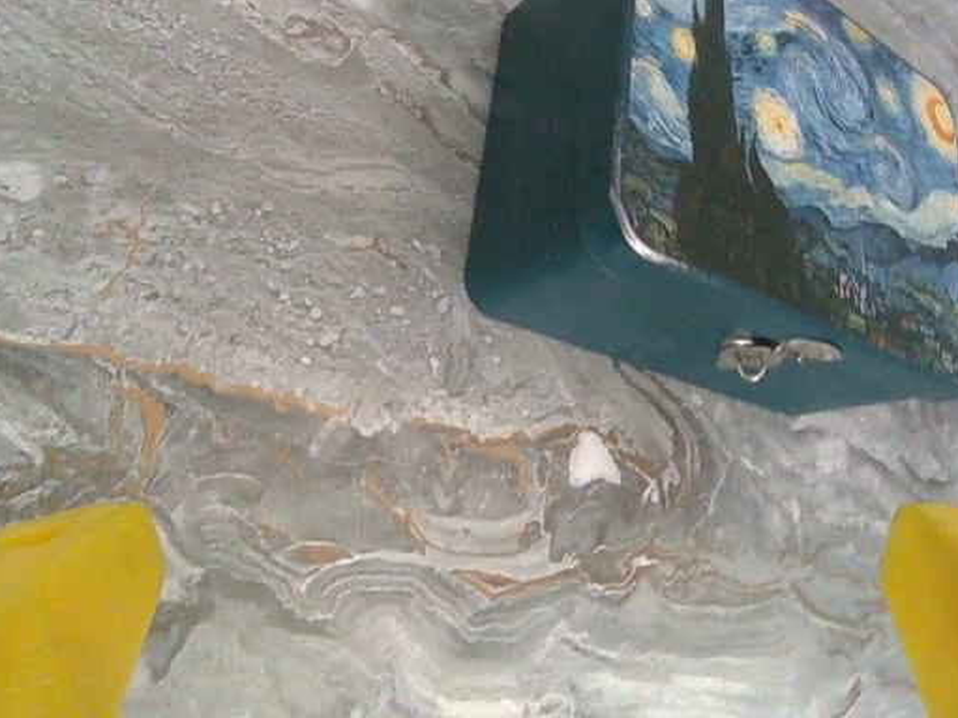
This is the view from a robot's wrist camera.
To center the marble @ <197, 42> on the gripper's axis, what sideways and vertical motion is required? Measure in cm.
8.7 centimetres left and 3.9 centimetres up

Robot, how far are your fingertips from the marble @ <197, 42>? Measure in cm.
roughly 17.0 centimetres

